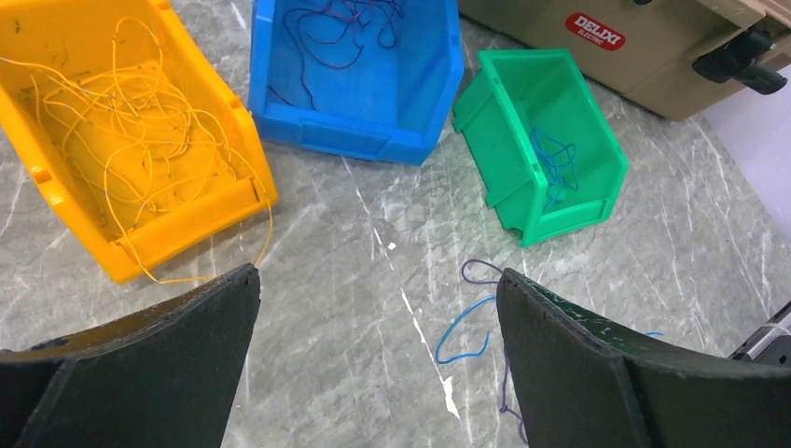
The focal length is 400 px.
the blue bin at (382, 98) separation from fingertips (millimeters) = 299
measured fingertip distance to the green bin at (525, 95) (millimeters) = 396
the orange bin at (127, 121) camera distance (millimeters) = 313
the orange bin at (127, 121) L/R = left
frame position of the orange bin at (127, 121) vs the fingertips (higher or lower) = higher
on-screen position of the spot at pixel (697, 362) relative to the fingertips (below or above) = below
